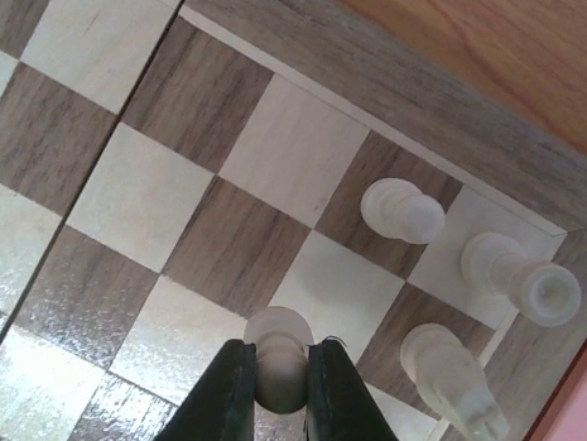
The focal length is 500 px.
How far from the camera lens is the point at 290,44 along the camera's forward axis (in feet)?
0.41

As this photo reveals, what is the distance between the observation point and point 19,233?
127 mm

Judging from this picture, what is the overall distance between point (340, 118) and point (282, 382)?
70mm

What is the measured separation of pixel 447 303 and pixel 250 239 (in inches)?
2.26

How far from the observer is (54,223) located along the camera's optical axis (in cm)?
12.8

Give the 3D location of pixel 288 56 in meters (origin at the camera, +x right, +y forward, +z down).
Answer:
(-0.001, 0.126, -0.042)

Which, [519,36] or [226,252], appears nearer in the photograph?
[226,252]

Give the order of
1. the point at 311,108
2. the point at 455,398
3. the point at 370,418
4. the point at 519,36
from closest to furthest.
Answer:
the point at 370,418 → the point at 455,398 → the point at 311,108 → the point at 519,36

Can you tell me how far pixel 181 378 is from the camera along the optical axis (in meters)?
0.14

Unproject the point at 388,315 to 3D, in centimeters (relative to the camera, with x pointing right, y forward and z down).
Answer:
(2.6, 13.9, 2.6)

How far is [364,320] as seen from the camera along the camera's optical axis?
0.454 ft

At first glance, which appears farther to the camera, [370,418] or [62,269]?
[62,269]

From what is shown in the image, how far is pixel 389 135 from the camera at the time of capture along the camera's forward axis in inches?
5.16

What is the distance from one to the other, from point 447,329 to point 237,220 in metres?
0.07

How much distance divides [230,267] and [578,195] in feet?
0.32

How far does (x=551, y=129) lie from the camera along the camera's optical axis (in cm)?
16.0

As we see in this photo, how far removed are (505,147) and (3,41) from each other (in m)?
0.13

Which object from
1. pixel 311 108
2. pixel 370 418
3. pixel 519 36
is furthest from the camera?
pixel 519 36

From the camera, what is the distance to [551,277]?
10.8 centimetres

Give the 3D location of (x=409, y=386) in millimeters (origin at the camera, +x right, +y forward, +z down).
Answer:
(33, 143, 46)

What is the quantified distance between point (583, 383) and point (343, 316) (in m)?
0.08

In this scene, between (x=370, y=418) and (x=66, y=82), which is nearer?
(x=370, y=418)

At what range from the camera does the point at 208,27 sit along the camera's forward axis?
0.12 meters
